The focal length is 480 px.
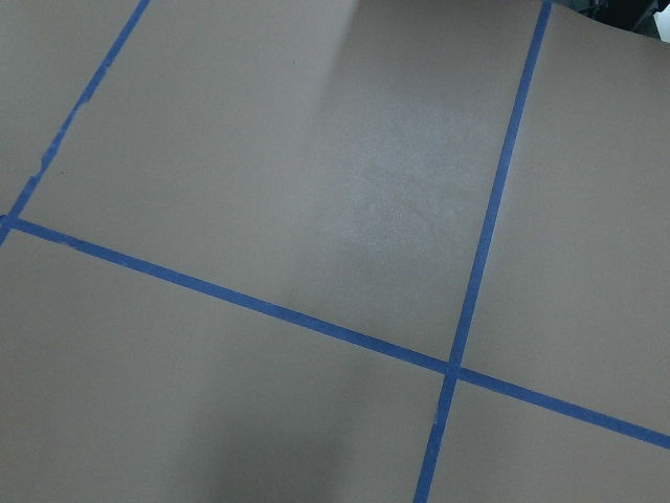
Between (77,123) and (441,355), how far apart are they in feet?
1.289

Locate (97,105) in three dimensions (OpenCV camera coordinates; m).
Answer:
(-0.228, -0.138, 0.463)

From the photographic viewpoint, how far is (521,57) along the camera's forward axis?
0.494m

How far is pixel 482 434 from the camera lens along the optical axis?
376mm

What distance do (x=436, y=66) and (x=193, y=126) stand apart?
0.247 metres

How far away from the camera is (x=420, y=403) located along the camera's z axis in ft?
1.254

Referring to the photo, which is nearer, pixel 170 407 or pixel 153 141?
pixel 170 407

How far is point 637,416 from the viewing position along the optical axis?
1.259 ft

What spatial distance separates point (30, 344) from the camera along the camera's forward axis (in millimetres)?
389

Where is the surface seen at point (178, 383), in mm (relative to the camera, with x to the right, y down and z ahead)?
(-125, 105, 382)

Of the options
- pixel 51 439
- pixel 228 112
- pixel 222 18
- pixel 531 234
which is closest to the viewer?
pixel 51 439

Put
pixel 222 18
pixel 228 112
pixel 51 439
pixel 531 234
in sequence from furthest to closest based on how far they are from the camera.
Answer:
pixel 222 18 → pixel 228 112 → pixel 531 234 → pixel 51 439

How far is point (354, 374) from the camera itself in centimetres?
38.8

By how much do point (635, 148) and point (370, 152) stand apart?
0.256 metres

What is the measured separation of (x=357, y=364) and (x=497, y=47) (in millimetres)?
351

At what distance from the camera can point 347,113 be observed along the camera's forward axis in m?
0.467

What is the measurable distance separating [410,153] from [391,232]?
8.2cm

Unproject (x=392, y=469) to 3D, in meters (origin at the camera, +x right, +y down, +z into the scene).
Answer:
(0.042, 0.166, 0.366)

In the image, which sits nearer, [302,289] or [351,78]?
[302,289]

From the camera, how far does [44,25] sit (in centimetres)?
49.1

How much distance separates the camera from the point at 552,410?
1.258 ft

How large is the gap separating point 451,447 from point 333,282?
0.160m

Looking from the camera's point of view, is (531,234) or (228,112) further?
(228,112)
